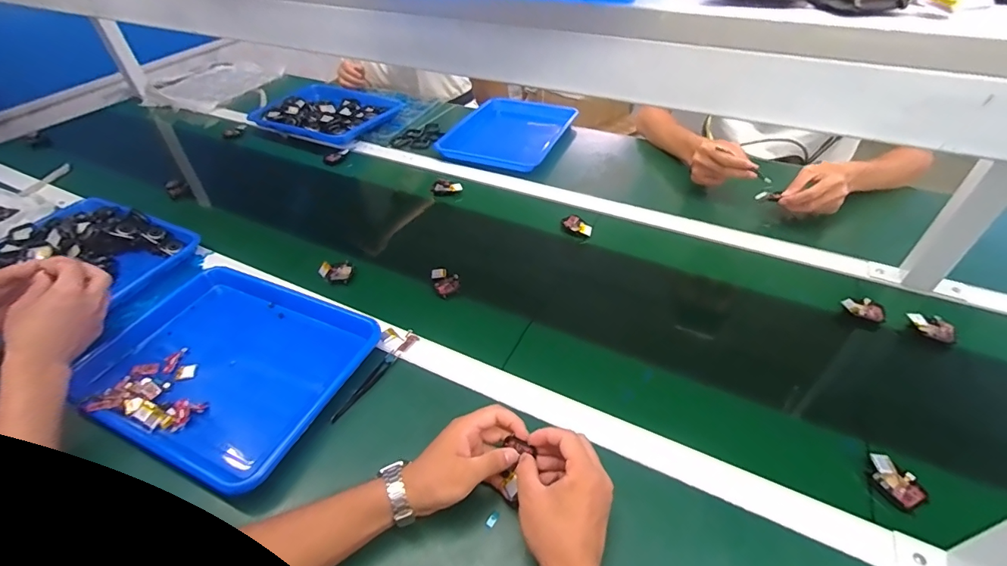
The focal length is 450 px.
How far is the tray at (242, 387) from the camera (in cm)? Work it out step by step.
Opposite edges: (70, 397), (380, 331)
Real size across the line of sight ≈ 41.8 cm
Apparent size = sqrt((380 - 70)^2 + (397 - 331)^2) = 317 px
Distance = focal length * real size / apparent size = 450 * 41.8 / 317 = 59.3 cm
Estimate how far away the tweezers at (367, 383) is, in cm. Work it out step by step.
Opposite edges: (394, 355), (331, 423)
Real size across the line of sight ≈ 11.8 cm
Apparent size = sqrt((394 - 331)^2 + (423 - 355)^2) = 93 px
Distance = focal length * real size / apparent size = 450 * 11.8 / 93 = 57.1 cm
